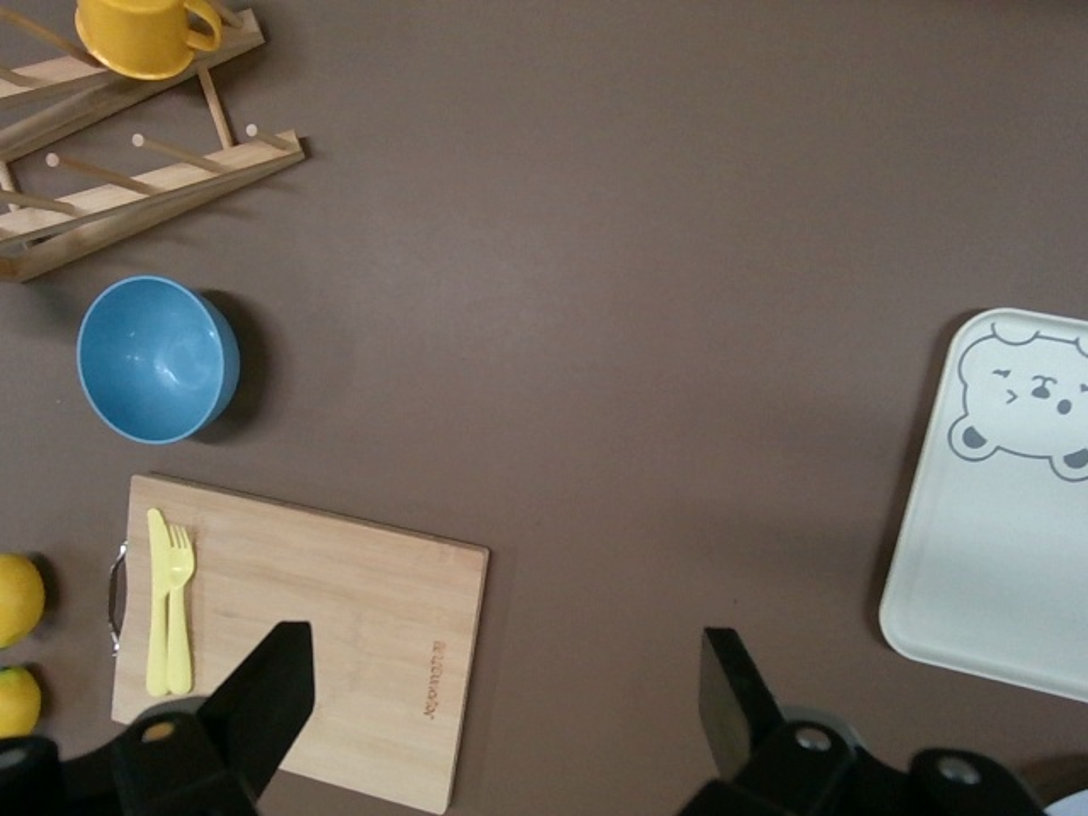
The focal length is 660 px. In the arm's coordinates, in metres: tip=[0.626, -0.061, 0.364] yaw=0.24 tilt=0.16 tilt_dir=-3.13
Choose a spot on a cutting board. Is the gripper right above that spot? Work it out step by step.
Cutting board: at (386, 595)
Spot straight below the gripper: (610, 469)
Error right in the image: about -0.188 m
Error up in the image: about -0.106 m
Image right, in the arm's axes = (cos(yaw), sin(yaw)) = (cos(0.24), sin(0.24)) = (0.971, 0.238)
Image up, in the arm's axes = (-sin(yaw), cos(yaw)) = (-0.238, 0.971)
Move = error right * image right + error up * image up = -0.188 * (0.971, 0.238) + (-0.106) * (-0.238, 0.971) = (-0.157, -0.148) m
Target = tip + move = (0.626, -0.061) + (-0.157, -0.148) = (0.469, -0.209) m
Distance to move = sqrt((-0.157)^2 + (-0.148)^2) = 0.216 m
Lined up (within 0.02 m)? 0.216 >= 0.02, so no
